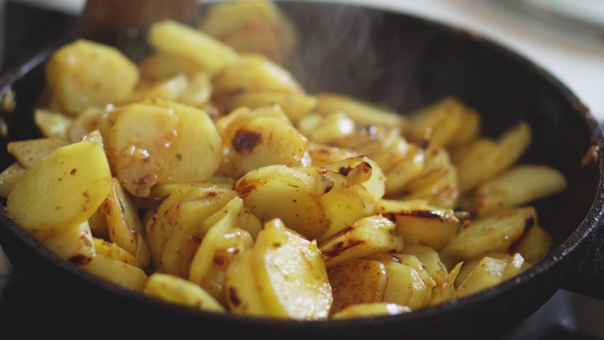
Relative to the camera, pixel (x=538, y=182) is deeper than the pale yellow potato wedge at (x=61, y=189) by 101 mm.
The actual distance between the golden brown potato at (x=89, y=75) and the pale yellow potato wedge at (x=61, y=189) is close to 128 mm.
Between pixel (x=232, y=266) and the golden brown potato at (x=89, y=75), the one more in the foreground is pixel (x=232, y=266).
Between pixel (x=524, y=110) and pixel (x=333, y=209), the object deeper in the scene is pixel (x=524, y=110).
